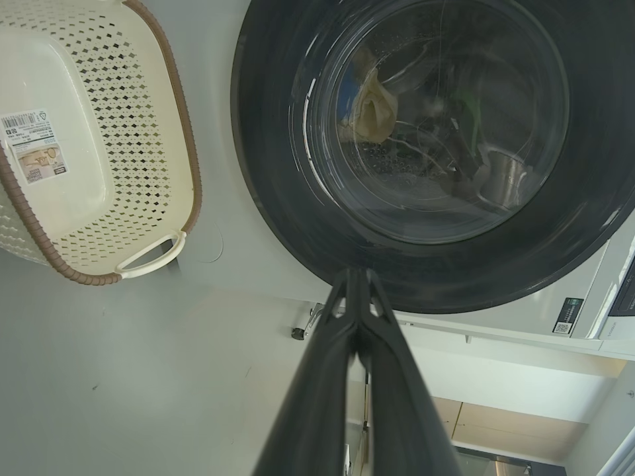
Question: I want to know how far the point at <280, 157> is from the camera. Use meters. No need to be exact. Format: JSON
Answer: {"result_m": 0.42}

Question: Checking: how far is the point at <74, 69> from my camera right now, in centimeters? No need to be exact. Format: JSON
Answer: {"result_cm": 42}

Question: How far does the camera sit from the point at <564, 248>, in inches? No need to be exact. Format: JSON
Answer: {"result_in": 13}

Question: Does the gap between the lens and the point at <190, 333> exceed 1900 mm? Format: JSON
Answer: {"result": false}

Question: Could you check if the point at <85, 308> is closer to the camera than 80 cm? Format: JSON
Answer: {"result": true}

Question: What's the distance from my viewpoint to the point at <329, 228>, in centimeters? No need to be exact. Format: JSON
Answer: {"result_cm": 45}

